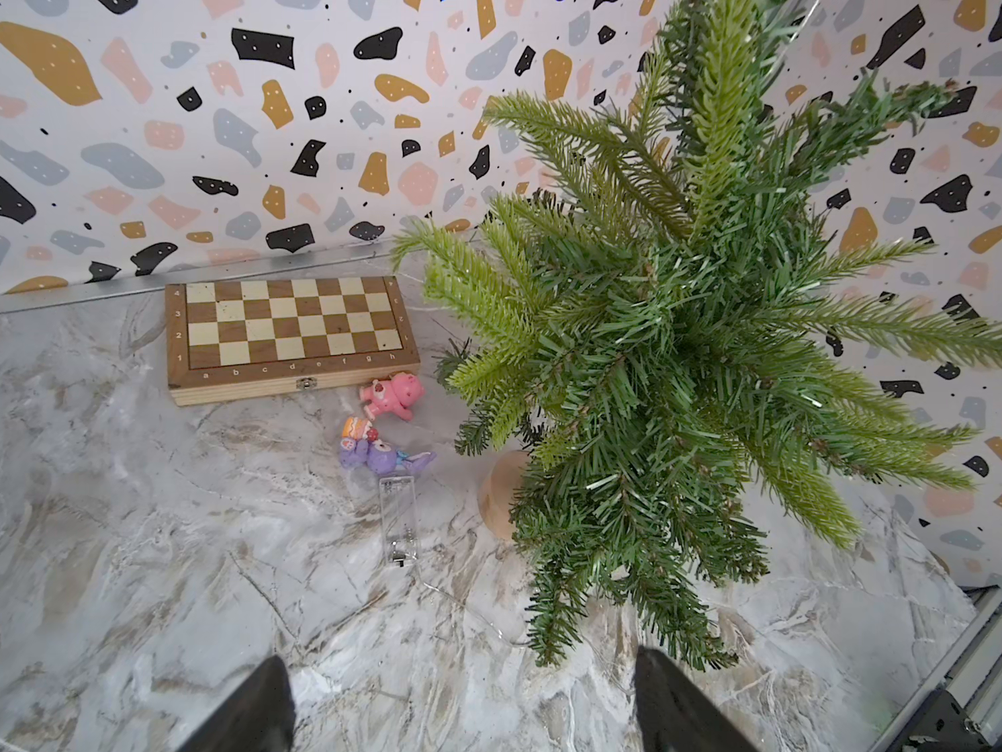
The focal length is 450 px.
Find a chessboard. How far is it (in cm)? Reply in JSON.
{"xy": [289, 335], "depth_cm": 46.5}
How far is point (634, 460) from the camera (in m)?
0.258
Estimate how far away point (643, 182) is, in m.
0.225
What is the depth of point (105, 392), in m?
0.423
